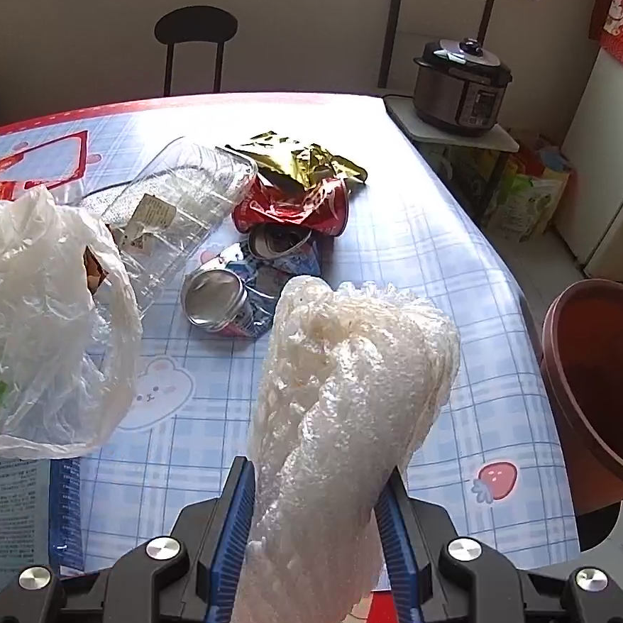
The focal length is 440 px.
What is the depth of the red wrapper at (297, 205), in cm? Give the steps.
Physical size ~ 9.3 cm
Edges: (239, 203), (348, 207)
Size in pixels = sqrt((348 - 239)**2 + (207 - 203)**2) = 109 px
Depth = focal length * physical size / size in pixels = 440 * 9.3 / 109 = 37.5 cm
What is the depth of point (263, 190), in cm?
36.7
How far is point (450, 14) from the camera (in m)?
1.110
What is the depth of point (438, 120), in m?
1.140
